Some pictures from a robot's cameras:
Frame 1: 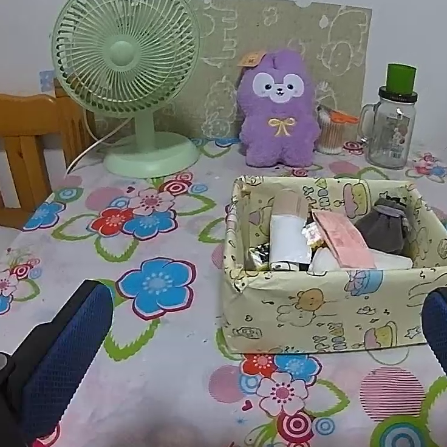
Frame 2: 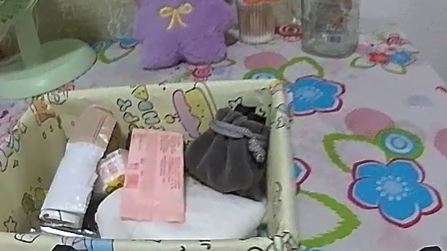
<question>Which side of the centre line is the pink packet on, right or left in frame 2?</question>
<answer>Left</answer>
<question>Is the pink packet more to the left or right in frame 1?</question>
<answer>Right</answer>
